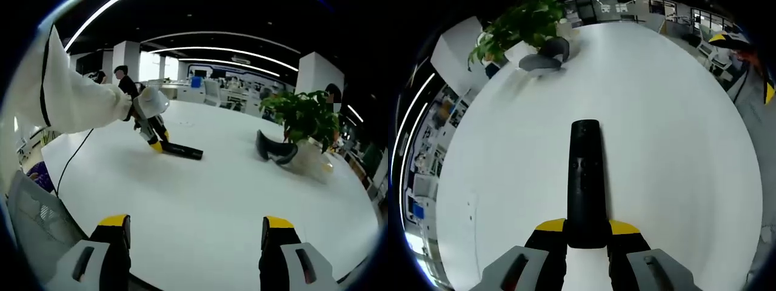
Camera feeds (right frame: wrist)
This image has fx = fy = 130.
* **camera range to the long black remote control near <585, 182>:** 12.0 cm.
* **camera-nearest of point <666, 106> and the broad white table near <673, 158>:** The broad white table near <673, 158>.
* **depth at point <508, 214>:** 15.3 cm.
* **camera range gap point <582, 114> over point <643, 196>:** 6.7 cm.
